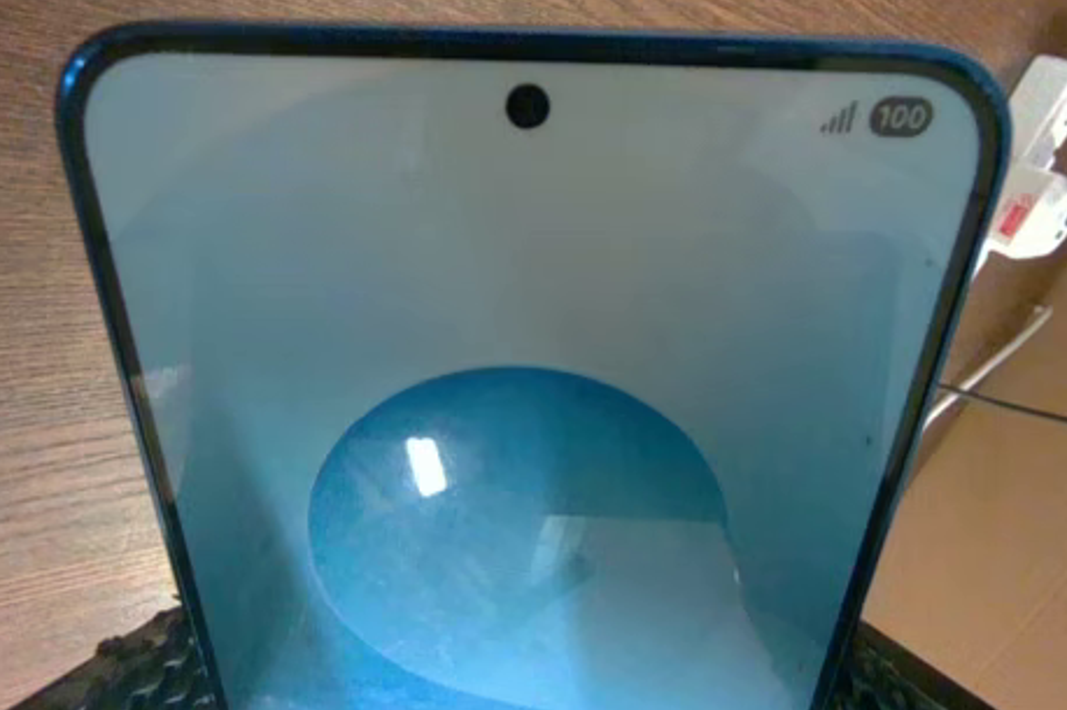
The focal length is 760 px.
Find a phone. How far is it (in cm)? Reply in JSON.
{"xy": [534, 273], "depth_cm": 5.9}
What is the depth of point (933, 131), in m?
0.054
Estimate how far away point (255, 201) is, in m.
0.057
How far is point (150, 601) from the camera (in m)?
0.240
